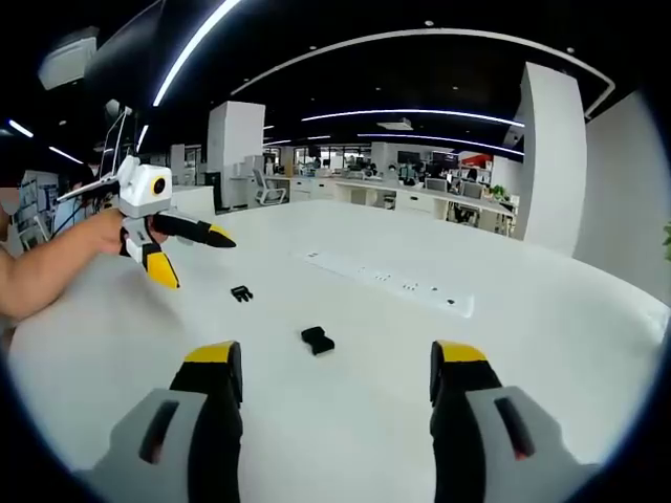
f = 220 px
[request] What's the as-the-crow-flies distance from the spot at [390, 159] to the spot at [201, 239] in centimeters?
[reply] 484.6 cm.
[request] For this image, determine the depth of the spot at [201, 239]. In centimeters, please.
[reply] 27.8 cm.
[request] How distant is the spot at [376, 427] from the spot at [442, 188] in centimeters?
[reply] 389.8 cm.
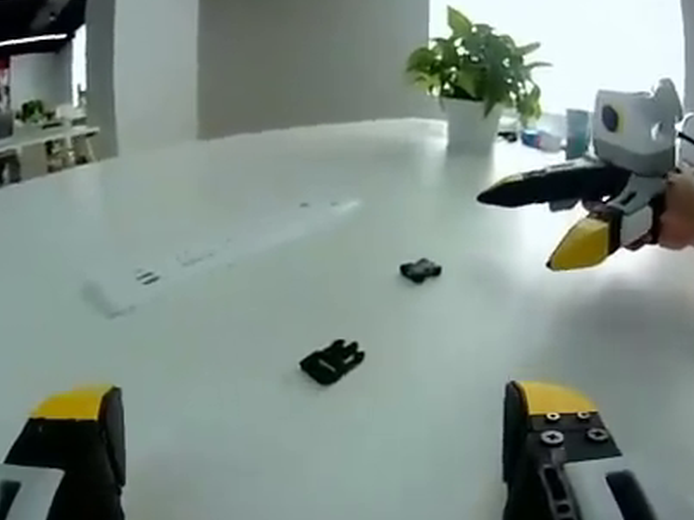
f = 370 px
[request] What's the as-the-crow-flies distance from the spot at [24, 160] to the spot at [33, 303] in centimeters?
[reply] 408.8 cm.
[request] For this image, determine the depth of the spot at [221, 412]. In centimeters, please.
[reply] 14.7 cm.
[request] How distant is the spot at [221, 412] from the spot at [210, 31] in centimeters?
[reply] 357.6 cm.
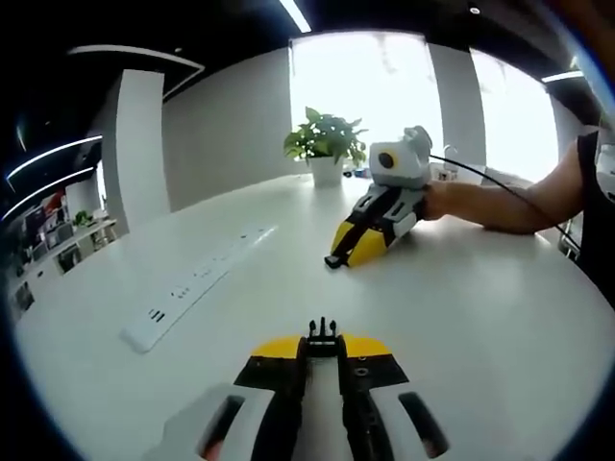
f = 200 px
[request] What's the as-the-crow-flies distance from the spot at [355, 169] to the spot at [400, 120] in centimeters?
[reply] 124.2 cm.
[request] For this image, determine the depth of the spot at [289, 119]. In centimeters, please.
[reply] 205.9 cm.
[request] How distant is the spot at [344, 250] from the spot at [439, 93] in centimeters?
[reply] 254.0 cm.
